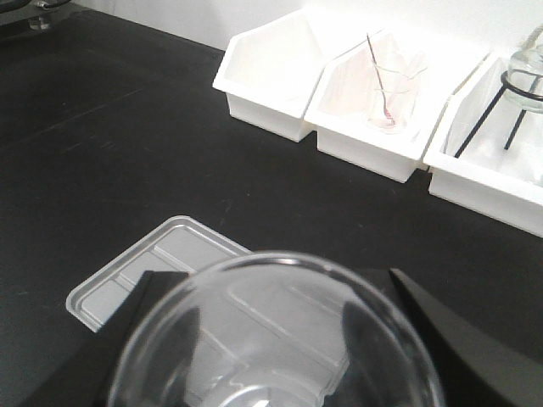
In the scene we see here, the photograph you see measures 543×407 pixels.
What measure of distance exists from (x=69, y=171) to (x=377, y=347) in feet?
1.743

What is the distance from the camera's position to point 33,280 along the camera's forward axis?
40.2 cm

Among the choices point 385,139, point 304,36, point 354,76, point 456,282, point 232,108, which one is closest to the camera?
point 456,282

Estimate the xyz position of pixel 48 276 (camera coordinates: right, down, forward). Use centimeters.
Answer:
(-21.3, 8.5, 40.6)

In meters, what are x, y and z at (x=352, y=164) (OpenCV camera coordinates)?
(0.107, -0.032, 0.559)

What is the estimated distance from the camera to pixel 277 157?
0.572 meters

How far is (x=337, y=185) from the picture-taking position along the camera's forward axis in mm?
525

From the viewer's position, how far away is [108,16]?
1.051 meters

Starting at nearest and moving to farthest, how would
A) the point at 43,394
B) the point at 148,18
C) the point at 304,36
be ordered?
1. the point at 43,394
2. the point at 304,36
3. the point at 148,18

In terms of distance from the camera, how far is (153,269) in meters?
0.404

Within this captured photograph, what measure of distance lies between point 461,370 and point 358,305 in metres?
0.027

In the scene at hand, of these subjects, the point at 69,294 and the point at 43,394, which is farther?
the point at 69,294

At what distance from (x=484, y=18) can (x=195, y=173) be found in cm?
44.4

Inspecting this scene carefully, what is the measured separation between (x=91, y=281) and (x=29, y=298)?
5.8cm

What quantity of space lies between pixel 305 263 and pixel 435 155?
41.2 cm

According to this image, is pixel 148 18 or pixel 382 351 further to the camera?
pixel 148 18

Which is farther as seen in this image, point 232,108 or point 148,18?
point 148,18

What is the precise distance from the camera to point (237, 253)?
0.427 m

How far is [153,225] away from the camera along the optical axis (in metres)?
0.463

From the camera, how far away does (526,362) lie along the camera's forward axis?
7.6 centimetres

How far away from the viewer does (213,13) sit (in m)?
0.853

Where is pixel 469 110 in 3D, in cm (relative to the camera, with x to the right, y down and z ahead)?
(24.0, -9.5, 51.8)

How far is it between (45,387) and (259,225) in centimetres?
39.4
